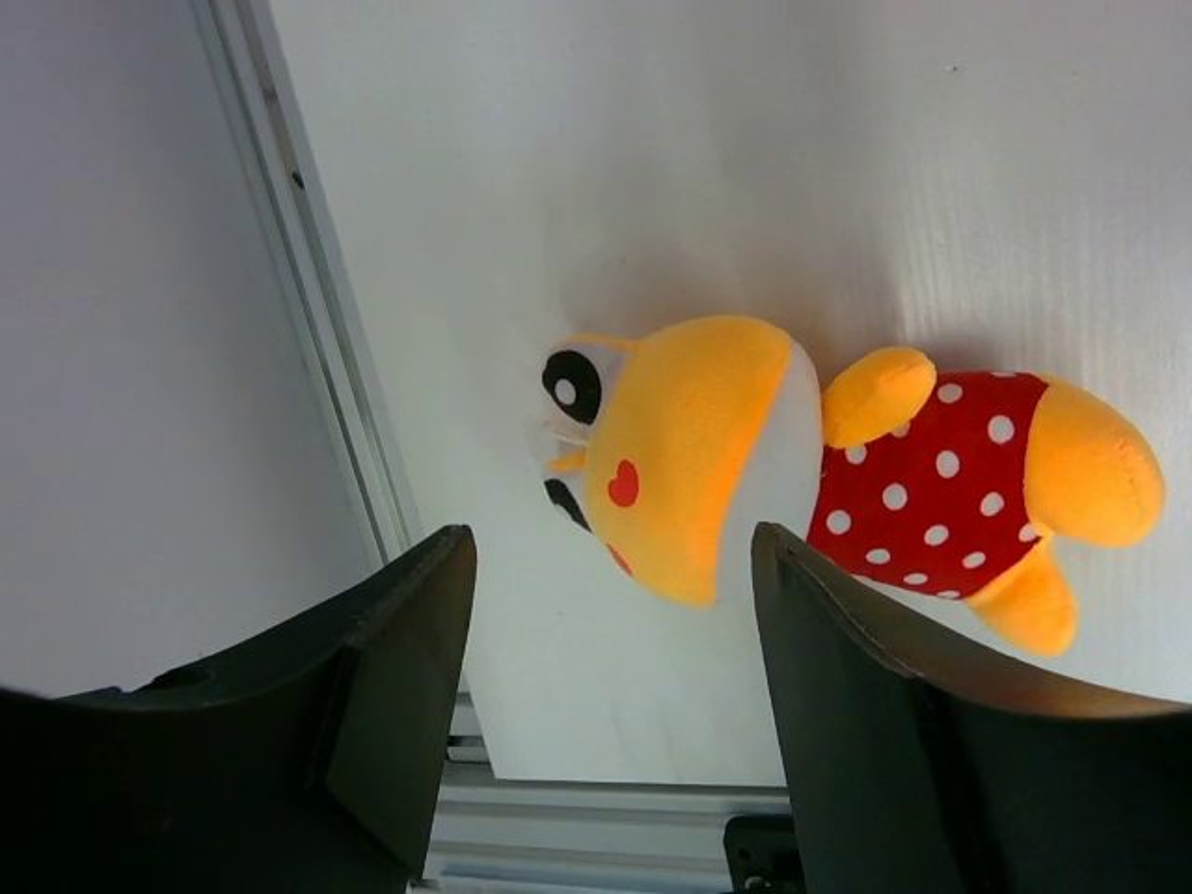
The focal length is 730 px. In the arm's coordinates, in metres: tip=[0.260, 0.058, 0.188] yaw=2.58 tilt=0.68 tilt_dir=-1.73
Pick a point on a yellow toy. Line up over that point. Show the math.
Yellow toy: at (934, 483)
Where the gripper would land: (695, 444)
Gap right in the image: about 0.072 m
Gap up in the image: about -0.014 m
Image right, in the arm's axes = (cos(yaw), sin(yaw)) = (cos(2.58), sin(2.58)) = (-0.846, 0.533)
Image up, in the arm's axes = (-sin(yaw), cos(yaw)) = (-0.533, -0.846)
Move = gap right * image right + gap up * image up = 0.072 * (-0.846, 0.533) + (-0.014) * (-0.533, -0.846) = (-0.053, 0.050) m
Goal = tip + move = (0.260, 0.058) + (-0.053, 0.050) = (0.207, 0.108) m
Distance to move = sqrt((-0.053)^2 + 0.050^2) = 0.073 m
Lined up before moving (within 0.02 m)? 0.073 >= 0.02, so no
